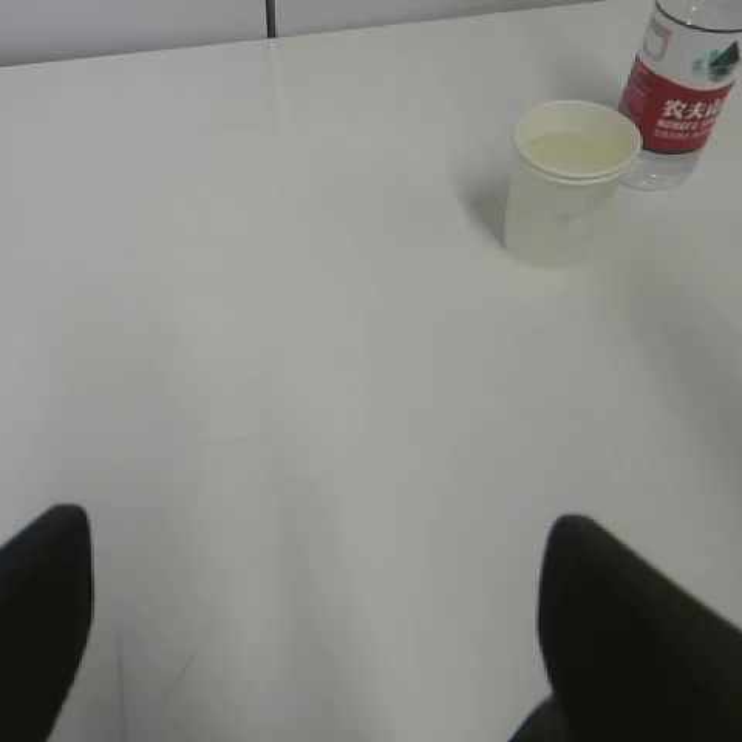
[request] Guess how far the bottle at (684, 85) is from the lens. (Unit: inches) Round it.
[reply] 18 inches.
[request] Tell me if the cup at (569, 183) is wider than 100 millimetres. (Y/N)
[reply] N.
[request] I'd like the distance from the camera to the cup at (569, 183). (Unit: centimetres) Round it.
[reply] 41 centimetres.
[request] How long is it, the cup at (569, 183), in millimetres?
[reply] 96 millimetres.
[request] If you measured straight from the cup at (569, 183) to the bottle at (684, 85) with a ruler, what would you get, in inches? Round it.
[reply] 4 inches.
